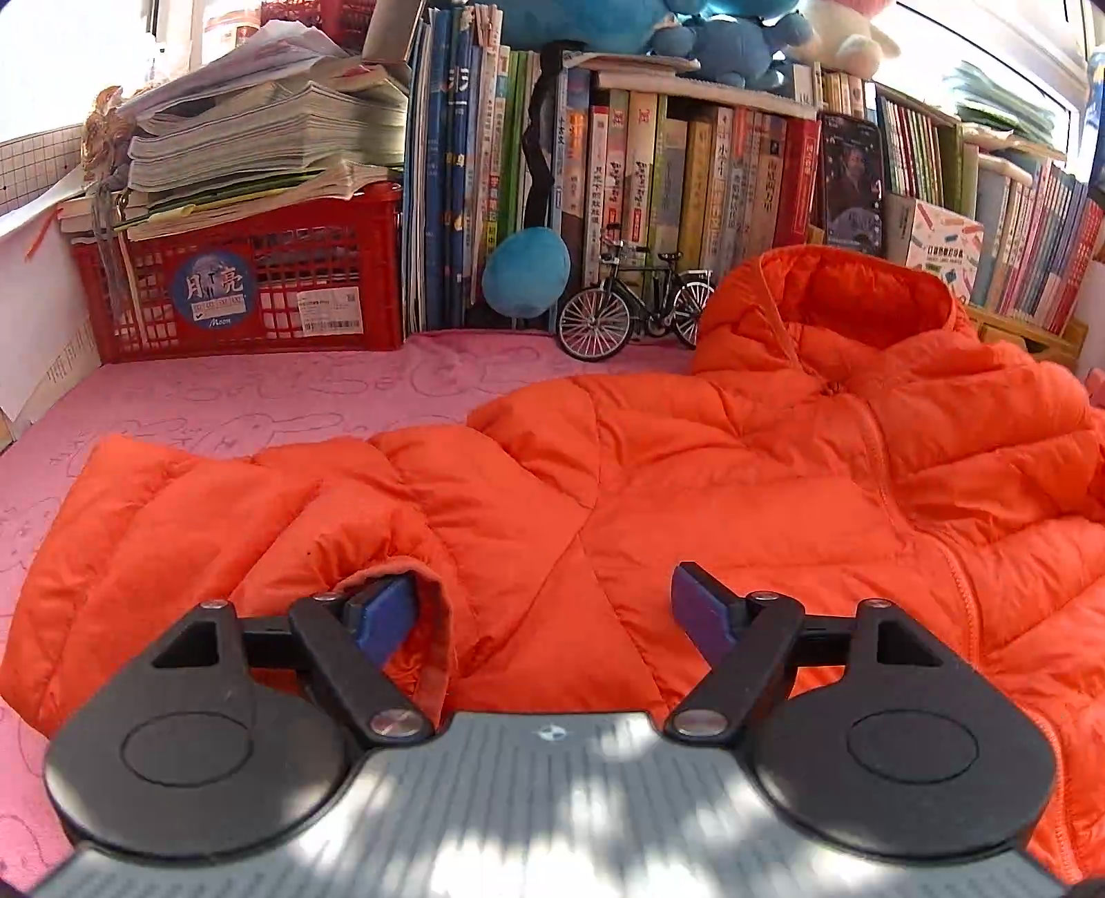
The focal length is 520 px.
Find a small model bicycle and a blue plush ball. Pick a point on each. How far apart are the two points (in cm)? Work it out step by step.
Small model bicycle: at (600, 319), depth ≈ 40.6 cm
Blue plush ball: at (527, 272), depth ≈ 37.8 cm
Offset in the image plane ≈ 6.5 cm
Depth offset = 40.6 - 37.8 = 2.8 cm
Distance = √(offset in the image plane² + depth offset²) = √(6.5² + 2.8²) = 7.1 cm
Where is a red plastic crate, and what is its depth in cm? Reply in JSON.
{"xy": [324, 251], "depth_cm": 37.0}
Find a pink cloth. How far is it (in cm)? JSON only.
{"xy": [232, 403], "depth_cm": 33.1}
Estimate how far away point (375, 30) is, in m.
0.28
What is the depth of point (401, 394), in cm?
34.9
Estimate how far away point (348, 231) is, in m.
0.36
